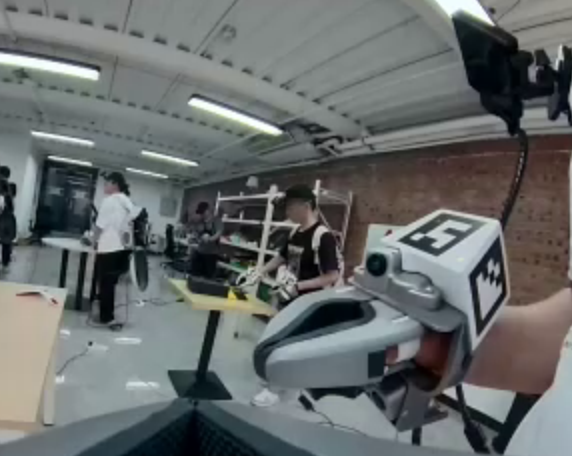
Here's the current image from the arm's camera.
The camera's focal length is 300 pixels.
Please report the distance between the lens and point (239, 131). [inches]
193.5 inches
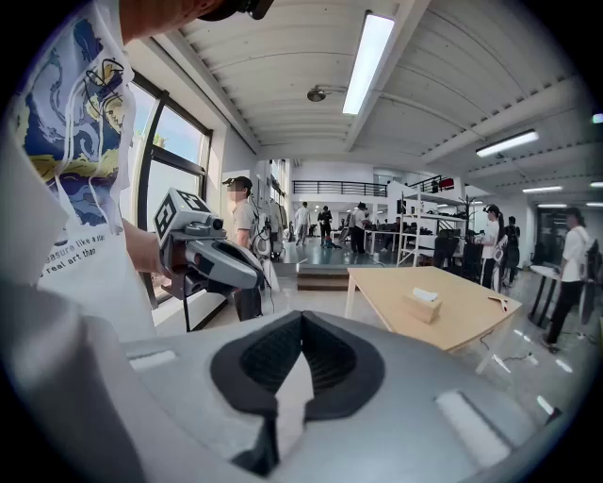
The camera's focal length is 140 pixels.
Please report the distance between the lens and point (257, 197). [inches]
75.5 inches
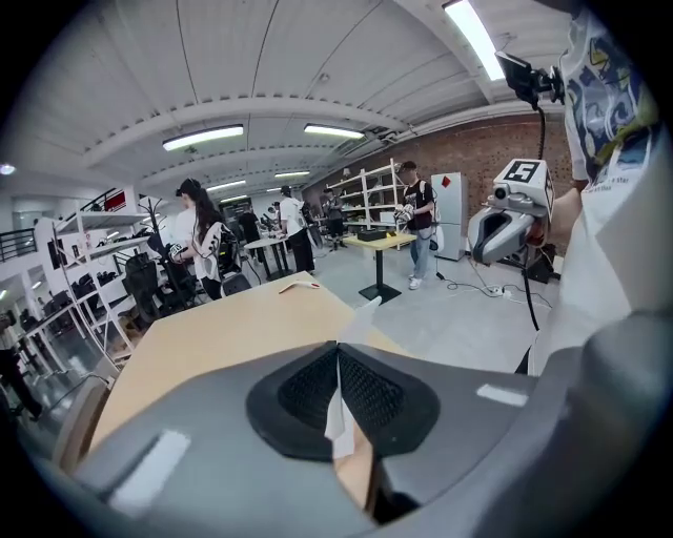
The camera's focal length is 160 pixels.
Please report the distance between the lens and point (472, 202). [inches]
87.8 inches
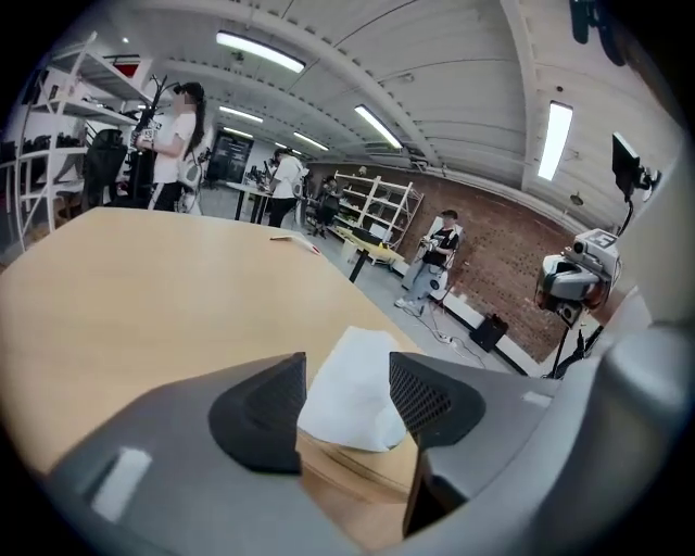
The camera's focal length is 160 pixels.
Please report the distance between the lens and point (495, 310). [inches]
91.1 inches
